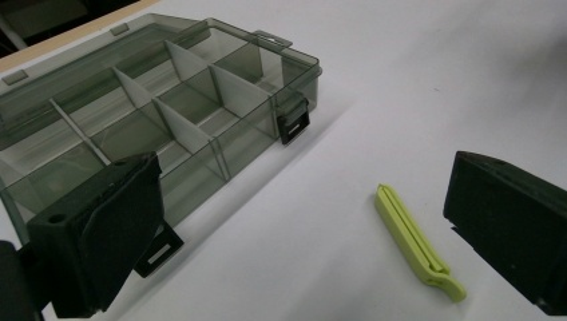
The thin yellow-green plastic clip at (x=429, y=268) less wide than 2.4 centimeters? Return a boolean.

true

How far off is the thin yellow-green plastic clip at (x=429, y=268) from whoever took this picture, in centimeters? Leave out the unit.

14

